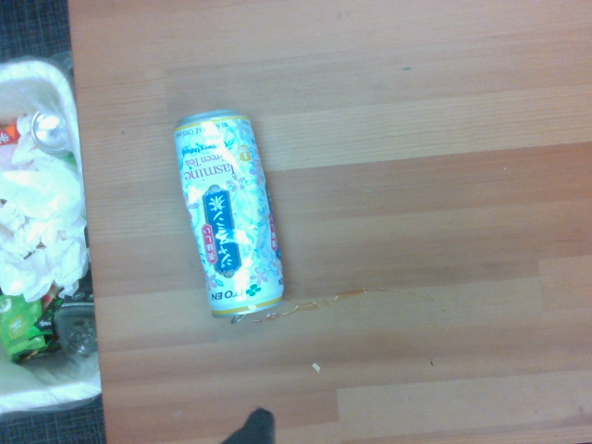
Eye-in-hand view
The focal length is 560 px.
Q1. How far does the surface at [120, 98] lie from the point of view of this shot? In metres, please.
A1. Depth: 0.426 m.

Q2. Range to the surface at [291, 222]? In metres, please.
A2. The surface at [291, 222] sits about 0.424 m away.

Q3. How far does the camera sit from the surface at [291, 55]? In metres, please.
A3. I'd estimate 0.426 m.

